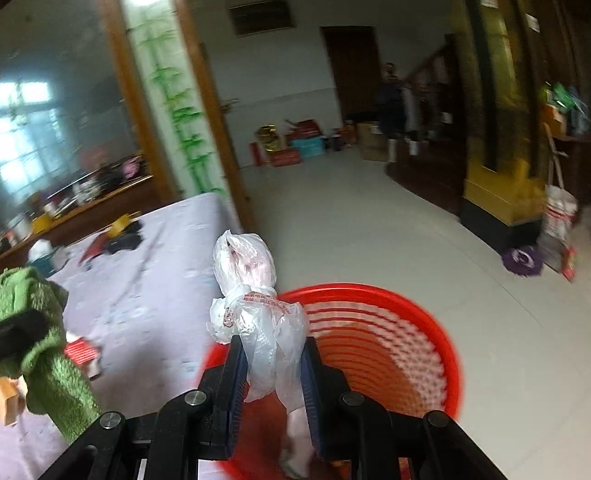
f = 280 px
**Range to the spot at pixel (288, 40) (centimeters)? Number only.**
356.6

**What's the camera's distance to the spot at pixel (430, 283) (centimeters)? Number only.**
137.0

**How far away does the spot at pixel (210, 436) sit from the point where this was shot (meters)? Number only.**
0.059

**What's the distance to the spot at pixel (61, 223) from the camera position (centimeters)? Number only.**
84.2

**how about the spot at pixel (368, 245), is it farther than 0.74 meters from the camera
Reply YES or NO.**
YES.

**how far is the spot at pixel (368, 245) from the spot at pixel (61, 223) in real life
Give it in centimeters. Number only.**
169.8

